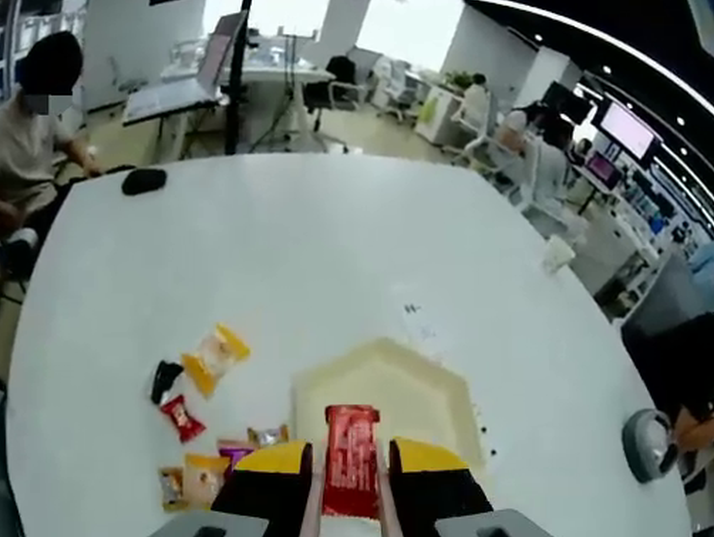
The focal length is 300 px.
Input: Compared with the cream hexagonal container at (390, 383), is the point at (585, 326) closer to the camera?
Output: No
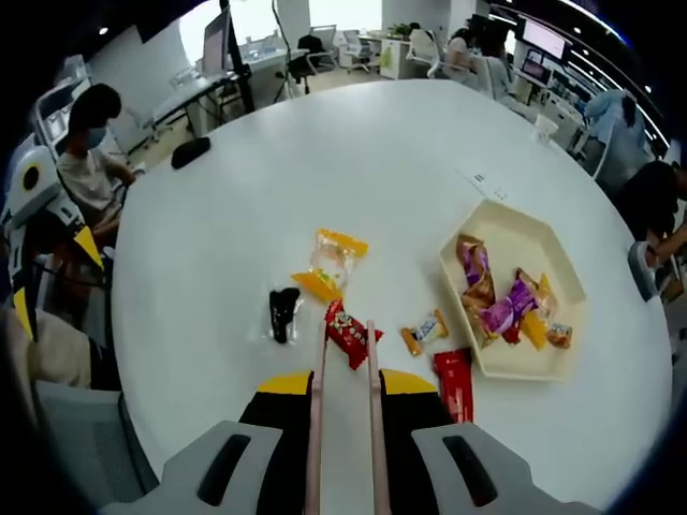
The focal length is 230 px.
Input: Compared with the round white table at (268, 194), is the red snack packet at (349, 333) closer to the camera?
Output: Yes
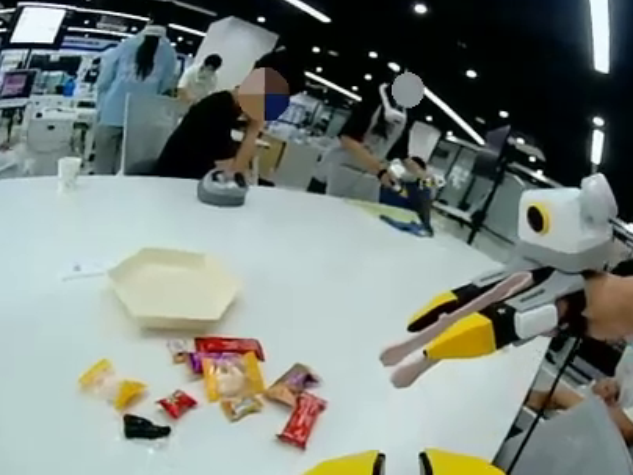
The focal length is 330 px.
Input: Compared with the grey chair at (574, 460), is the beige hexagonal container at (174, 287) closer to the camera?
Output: No
